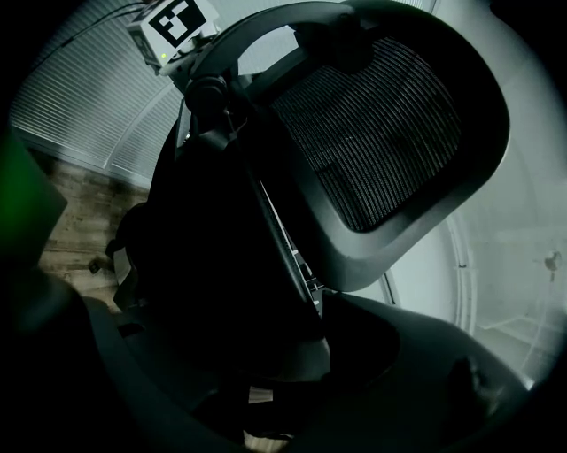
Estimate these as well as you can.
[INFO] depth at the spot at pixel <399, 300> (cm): 138.3
